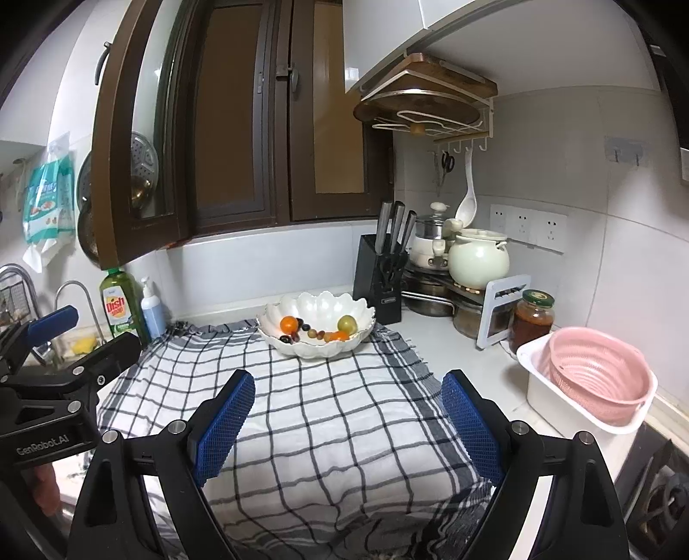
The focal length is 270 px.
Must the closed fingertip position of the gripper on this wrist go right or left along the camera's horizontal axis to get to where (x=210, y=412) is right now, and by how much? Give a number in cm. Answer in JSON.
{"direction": "left", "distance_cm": 5.2}

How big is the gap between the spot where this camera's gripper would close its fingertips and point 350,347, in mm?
423

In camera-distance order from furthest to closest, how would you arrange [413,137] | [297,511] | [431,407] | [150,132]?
[413,137]
[150,132]
[431,407]
[297,511]

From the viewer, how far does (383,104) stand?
46.4cm

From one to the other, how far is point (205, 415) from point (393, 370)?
477 mm

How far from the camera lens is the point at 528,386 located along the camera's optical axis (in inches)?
15.22

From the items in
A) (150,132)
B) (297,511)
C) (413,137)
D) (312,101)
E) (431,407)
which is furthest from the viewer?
(413,137)

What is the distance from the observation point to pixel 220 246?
662mm

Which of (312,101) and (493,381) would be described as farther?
(312,101)

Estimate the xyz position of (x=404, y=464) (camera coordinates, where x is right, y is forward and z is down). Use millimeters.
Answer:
(77, 309, 232)

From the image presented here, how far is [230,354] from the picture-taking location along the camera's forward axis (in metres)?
0.576

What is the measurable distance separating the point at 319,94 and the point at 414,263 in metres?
0.627

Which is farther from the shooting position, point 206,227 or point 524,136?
point 206,227

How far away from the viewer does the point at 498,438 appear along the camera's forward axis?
6.7 centimetres

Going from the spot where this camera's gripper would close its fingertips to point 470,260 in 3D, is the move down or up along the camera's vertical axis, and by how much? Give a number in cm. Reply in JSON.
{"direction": "up", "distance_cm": 11.7}

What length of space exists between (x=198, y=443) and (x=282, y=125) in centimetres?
83.0

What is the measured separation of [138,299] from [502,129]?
1111 millimetres

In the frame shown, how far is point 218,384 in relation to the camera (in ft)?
1.556

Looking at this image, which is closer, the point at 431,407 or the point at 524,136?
the point at 431,407

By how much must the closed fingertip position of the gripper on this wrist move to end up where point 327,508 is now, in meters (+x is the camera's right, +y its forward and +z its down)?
(-0.028, 0.138, 0.244)

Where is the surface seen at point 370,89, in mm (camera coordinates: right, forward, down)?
(58, 546, -547)

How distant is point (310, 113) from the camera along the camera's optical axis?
2.198 feet

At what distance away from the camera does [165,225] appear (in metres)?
0.515

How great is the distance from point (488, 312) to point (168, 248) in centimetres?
82.2

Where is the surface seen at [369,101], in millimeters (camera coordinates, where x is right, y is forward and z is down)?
(45, 464, -425)

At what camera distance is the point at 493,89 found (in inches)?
15.38

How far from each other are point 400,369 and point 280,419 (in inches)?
10.11
